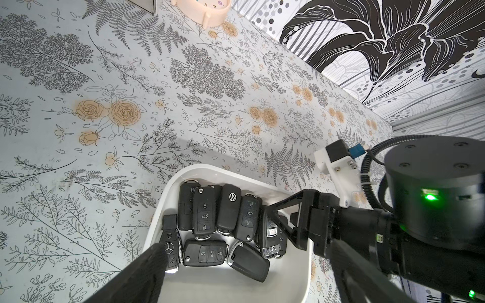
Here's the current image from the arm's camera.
The axial distance from the jaws to the black car key at (208,253) is 4 inches.
The Euclidean distance from the gripper fingertips to the storage box at (214,284) is 9 inches.
Relative to the jaws, the side-to-side position of the black car key at (208,253) is 2 inches to the left.
On the wrist cam picture, the black car key at (208,253) is away from where the fingers aim, vertically, by 6 inches down.
